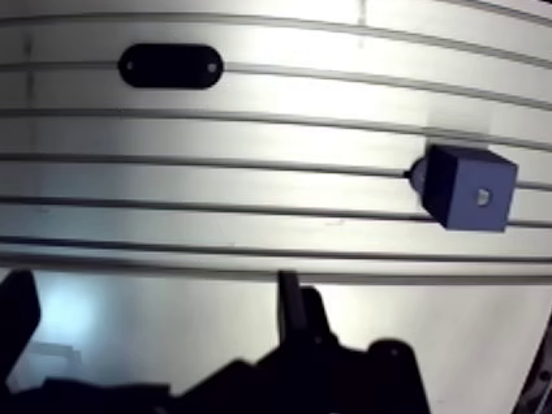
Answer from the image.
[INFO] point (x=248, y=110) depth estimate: 504 millimetres
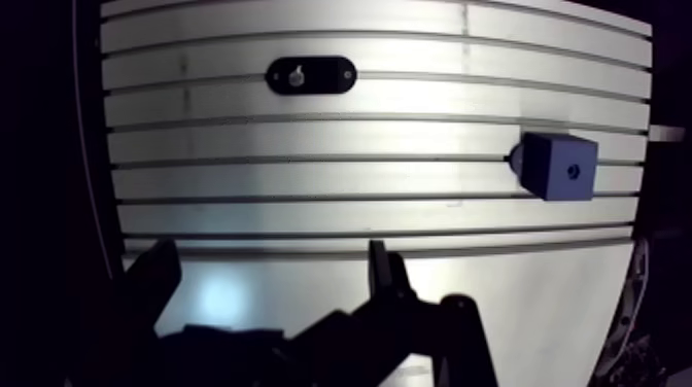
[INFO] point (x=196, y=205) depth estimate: 489 millimetres
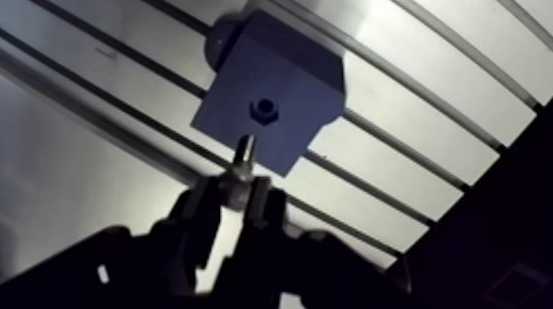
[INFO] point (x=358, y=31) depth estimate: 312 millimetres
